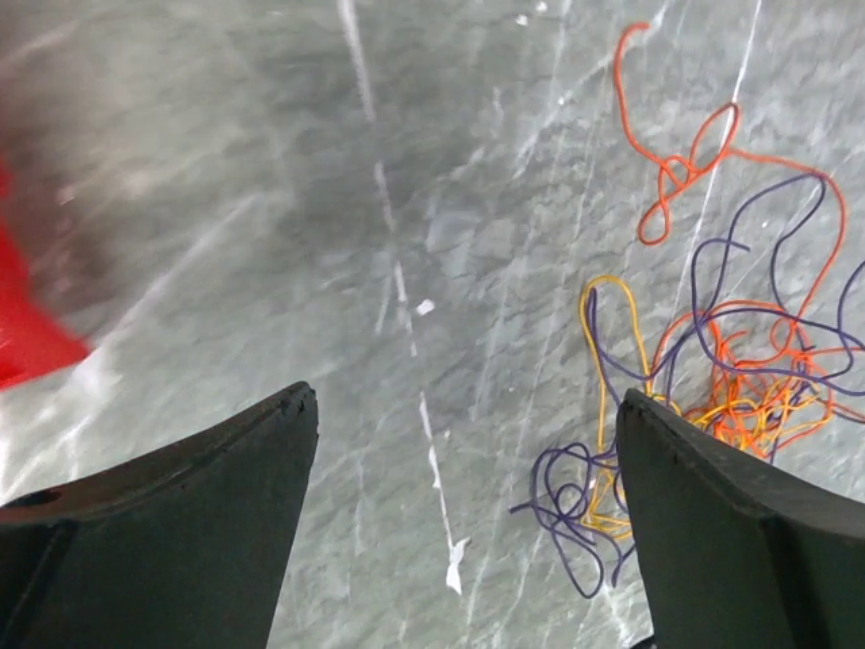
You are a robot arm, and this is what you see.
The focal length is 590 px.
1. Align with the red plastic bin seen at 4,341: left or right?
Relative to the gripper, the red plastic bin seen at 4,341 is on the left.
